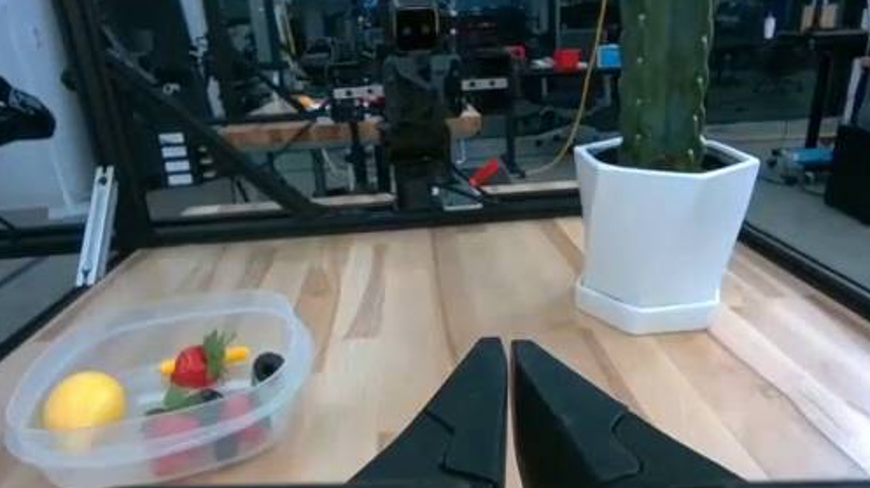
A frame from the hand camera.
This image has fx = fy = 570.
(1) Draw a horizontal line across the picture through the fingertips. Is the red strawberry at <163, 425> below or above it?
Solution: Below
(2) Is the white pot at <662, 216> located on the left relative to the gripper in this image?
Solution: No
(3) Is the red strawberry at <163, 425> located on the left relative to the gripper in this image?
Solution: Yes
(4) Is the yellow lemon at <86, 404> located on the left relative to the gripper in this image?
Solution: Yes
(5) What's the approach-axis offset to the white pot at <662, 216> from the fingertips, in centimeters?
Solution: 32.0
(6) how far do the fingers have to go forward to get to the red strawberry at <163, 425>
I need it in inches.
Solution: 6.4
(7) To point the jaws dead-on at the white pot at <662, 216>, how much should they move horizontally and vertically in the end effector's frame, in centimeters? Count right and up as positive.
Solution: 13.6, -6.0
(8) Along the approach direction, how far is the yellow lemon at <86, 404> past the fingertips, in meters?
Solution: 0.202
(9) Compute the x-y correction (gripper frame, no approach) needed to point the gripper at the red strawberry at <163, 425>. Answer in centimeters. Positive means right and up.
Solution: -17.6, -13.6
